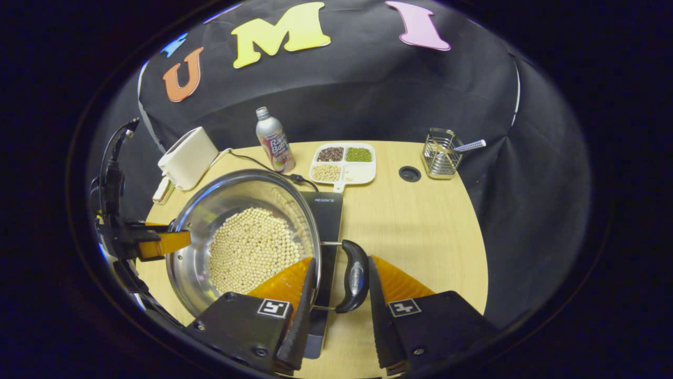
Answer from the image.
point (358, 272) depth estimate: 12 cm
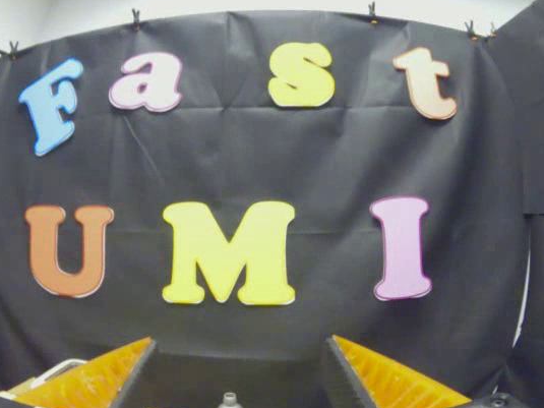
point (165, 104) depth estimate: 94 cm
